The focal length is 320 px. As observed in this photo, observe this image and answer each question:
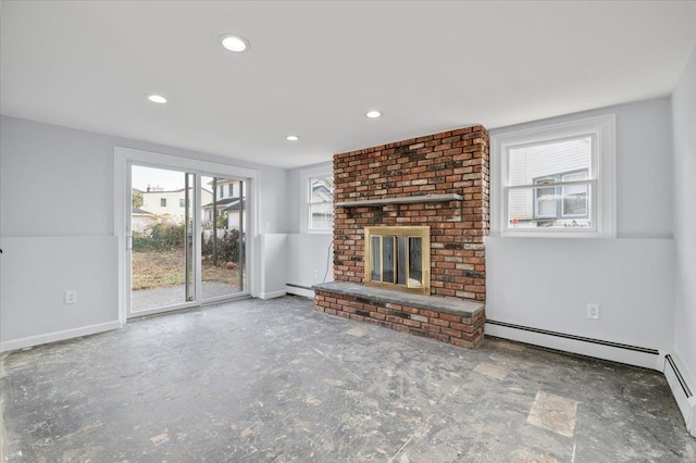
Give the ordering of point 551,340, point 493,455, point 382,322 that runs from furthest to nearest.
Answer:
point 382,322
point 551,340
point 493,455

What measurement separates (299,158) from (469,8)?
11.9 feet

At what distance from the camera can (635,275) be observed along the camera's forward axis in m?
2.73

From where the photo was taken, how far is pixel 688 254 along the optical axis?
86.1 inches

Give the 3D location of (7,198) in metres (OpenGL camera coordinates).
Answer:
(-3.32, 0.32, -3.11)

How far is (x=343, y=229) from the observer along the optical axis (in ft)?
15.5

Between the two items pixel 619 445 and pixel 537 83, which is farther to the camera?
pixel 537 83

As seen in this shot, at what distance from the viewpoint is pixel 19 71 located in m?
2.24

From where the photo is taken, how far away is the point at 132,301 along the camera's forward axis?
4078mm

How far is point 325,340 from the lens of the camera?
330cm

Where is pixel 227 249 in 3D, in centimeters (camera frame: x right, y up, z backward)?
(-192, -29, -512)

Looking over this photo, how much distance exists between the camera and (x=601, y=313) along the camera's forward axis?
2.88 metres

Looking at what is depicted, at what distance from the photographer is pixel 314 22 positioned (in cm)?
175

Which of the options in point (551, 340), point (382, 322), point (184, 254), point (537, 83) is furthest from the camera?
point (184, 254)

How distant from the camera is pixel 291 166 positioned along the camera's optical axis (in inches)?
223

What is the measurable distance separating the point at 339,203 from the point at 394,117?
5.15ft

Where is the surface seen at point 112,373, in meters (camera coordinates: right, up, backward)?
(-1.90, -1.14, -2.58)

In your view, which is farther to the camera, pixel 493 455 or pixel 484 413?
pixel 484 413

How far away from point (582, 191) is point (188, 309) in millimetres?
4970

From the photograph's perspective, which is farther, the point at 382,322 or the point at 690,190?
the point at 382,322

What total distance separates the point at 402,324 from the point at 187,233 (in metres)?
3.23

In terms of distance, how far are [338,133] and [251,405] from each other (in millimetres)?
2885

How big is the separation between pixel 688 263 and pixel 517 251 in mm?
1268
